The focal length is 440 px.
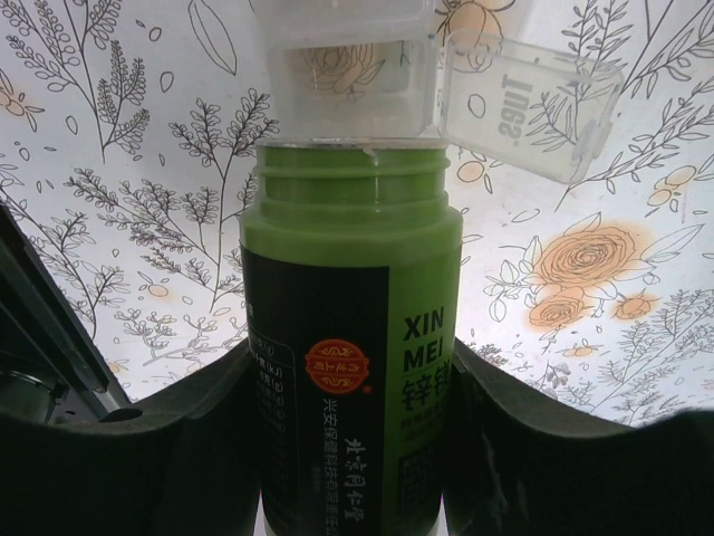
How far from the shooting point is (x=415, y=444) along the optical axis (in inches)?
3.76

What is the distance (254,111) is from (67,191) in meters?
0.080

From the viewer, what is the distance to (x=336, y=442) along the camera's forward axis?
0.090 metres

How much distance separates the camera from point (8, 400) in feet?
0.749

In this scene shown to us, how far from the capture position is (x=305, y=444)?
0.302ft

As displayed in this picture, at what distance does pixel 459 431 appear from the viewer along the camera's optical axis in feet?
0.288

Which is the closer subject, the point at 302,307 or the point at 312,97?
the point at 302,307

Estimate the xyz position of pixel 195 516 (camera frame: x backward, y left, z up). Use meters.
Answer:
(-0.069, 0.026, -0.039)

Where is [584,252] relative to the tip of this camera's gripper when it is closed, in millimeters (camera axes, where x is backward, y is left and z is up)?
(-39, -99, 28)

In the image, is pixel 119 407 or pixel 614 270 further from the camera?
pixel 119 407

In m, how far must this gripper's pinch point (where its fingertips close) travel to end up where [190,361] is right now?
0.148

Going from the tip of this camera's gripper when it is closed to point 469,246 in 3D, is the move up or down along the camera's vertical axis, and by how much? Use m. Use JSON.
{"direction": "up", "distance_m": 0.030}

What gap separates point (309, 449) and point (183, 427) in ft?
0.123

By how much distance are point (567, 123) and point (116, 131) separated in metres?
0.144

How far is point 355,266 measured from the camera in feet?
0.256

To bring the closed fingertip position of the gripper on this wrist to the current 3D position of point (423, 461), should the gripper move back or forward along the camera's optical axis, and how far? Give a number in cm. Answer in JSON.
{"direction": "back", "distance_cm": 5.0}

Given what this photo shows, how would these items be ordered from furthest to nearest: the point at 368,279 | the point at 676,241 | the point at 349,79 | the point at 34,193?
the point at 676,241
the point at 34,193
the point at 349,79
the point at 368,279

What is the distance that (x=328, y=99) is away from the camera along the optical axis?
0.431ft

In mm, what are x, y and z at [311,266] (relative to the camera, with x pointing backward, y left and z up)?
(-79, 8, 1)

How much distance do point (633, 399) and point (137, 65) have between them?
0.353m

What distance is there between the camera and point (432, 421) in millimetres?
97

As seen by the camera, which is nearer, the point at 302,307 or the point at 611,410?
the point at 302,307

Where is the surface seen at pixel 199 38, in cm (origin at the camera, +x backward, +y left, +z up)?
(-11.7, 4.3, 6.3)

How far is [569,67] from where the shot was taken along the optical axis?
0.411 feet

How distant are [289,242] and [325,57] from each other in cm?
6.9

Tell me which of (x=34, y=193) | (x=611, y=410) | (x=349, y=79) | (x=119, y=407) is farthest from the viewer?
(x=611, y=410)

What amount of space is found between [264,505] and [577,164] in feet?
0.474
